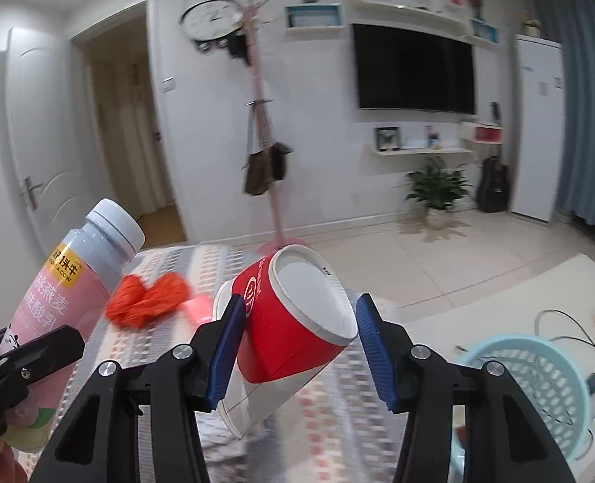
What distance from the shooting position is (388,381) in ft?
0.23

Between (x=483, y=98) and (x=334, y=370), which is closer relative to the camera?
(x=334, y=370)

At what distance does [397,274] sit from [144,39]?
3.44 m

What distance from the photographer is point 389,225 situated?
1994 mm

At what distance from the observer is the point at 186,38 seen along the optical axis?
124.7 centimetres

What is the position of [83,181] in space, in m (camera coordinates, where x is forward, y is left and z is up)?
(1.516, 1.662, 0.453)

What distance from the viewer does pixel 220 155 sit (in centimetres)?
167.2

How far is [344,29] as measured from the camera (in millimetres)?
1334

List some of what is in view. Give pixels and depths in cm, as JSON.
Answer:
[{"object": "crumpled red-and-white paper cup", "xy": [292, 336], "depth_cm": 9.8}]

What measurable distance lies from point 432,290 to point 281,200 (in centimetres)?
117.2

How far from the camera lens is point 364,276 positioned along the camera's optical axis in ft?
4.99

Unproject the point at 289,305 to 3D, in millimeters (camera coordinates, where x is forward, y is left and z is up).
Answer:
(100, 3, -25)

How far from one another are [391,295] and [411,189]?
904 millimetres

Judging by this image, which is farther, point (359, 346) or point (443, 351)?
point (443, 351)

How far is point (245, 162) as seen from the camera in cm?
171.8

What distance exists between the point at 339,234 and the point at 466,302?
1.06 metres

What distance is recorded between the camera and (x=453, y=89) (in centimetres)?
152.5

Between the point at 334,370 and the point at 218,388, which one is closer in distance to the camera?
the point at 218,388
